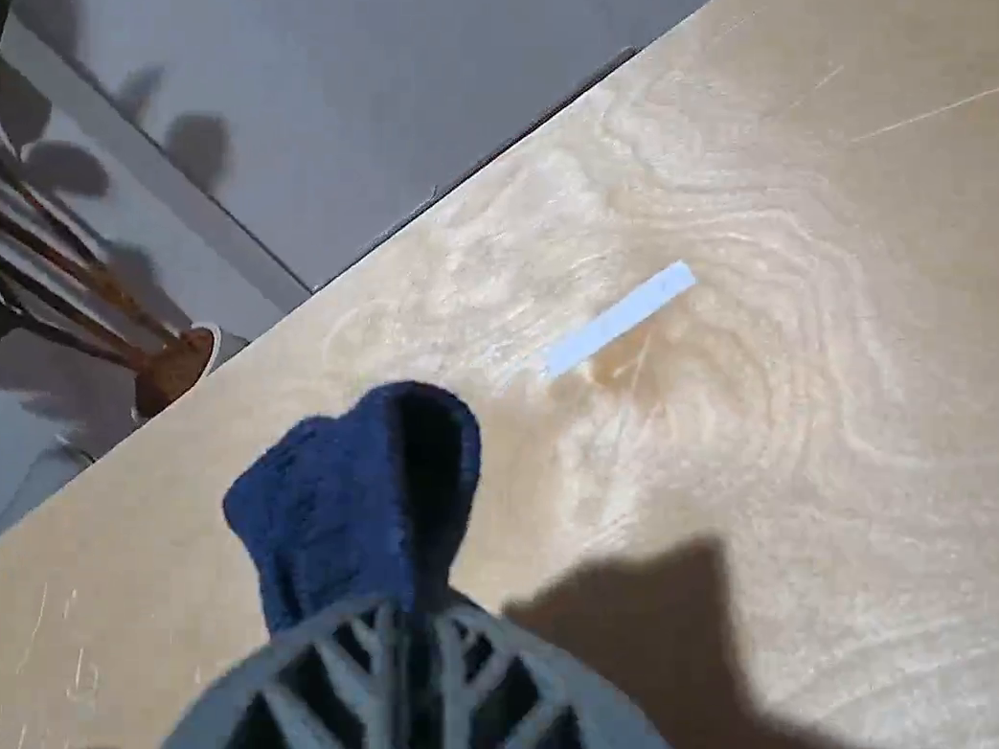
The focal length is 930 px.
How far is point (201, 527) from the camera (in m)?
0.30
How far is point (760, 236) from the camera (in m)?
0.23
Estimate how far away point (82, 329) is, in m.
1.52
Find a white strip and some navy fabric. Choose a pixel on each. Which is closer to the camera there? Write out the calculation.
White strip: at (672, 276), depth ≈ 23.8 cm
Navy fabric: at (357, 501), depth ≈ 12.9 cm
Compare the depths: 12.9 < 23.8
Closer to the camera: navy fabric
